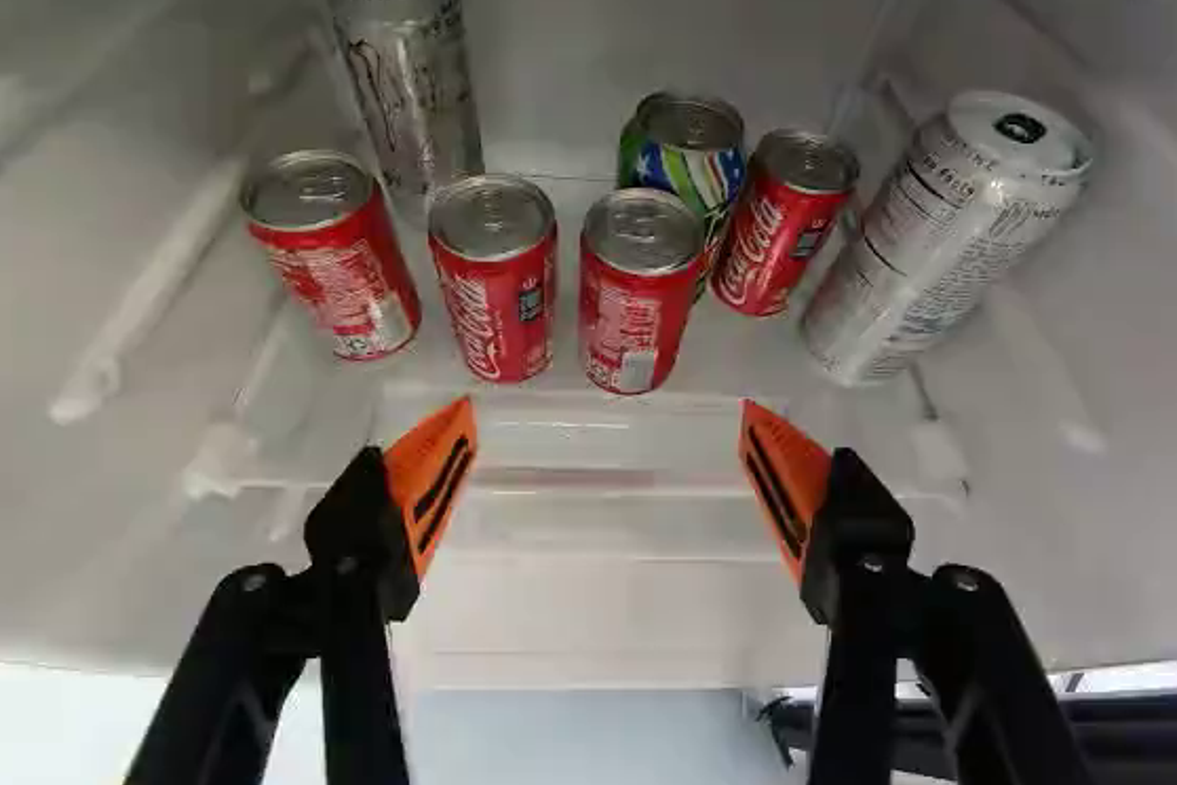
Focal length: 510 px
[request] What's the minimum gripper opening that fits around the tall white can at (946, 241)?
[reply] 6 cm
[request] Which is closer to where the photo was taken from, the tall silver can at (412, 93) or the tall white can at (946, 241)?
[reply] the tall white can
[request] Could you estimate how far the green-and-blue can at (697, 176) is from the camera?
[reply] 24 cm
